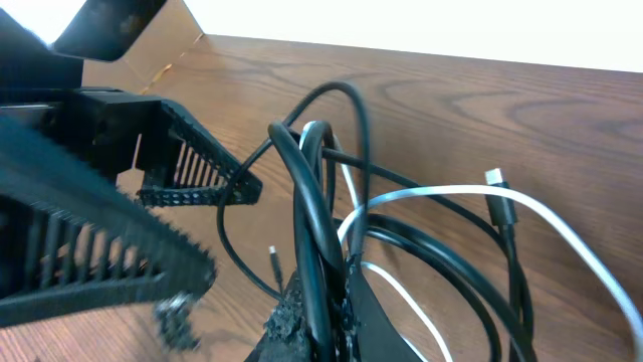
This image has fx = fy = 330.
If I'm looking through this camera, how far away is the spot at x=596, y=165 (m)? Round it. 0.38 metres
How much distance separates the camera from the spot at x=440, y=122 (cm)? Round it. 49 centimetres
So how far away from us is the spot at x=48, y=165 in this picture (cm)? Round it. 9 centimetres
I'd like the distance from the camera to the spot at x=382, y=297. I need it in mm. 375 millimetres
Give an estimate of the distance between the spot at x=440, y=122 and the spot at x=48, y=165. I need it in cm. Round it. 48 centimetres
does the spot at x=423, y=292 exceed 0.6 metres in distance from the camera Nope
